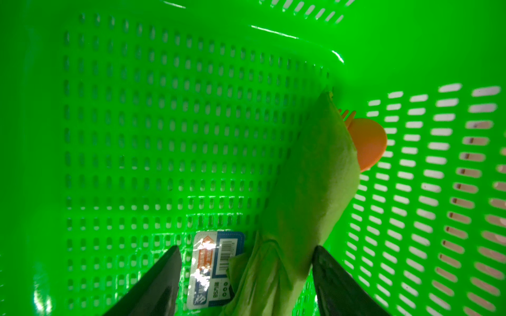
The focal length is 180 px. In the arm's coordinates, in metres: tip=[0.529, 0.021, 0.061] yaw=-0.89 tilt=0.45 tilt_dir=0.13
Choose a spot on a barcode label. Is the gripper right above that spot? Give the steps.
Barcode label: pixel (227, 244)
Spot straight below the gripper: (235, 229)
Error right in the image ~ -0.005 m
Error up in the image ~ -0.010 m
Image right, in the arm's axes = (cos(yaw), sin(yaw)) = (cos(-0.89), sin(-0.89)) = (0.629, -0.777)
Image up, in the arm's axes = (-sin(yaw), cos(yaw)) = (0.777, 0.629)
Move = error right * image right + error up * image up = -0.005 * (0.629, -0.777) + (-0.010) * (0.777, 0.629) = (-0.011, -0.002) m
Target = tip + move = (0.529, 0.021) + (-0.011, -0.002) = (0.518, 0.019) m
Length of the move = sqrt((-0.011)**2 + (-0.002)**2) = 0.011 m
Lined up (within 0.02 m)? 0.011 < 0.02, so yes
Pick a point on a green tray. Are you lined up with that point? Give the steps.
Green tray: pixel (159, 98)
Spot straight below the gripper: (235, 229)
Error right in the image ~ -0.045 m
Error up in the image ~ 0.081 m
Image right, in the arm's axes = (cos(yaw), sin(yaw)) = (cos(-0.89), sin(-0.89)) = (0.629, -0.777)
Image up, in the arm's axes = (-sin(yaw), cos(yaw)) = (0.777, 0.629)
Move = error right * image right + error up * image up = -0.045 * (0.629, -0.777) + 0.081 * (0.777, 0.629) = (0.035, 0.086) m
Target = tip + move = (0.529, 0.021) + (0.035, 0.086) = (0.564, 0.107) m
Length of the move = sqrt(0.035**2 + 0.086**2) = 0.093 m
Lined up (within 0.02 m)? 0.093 >= 0.02, so no
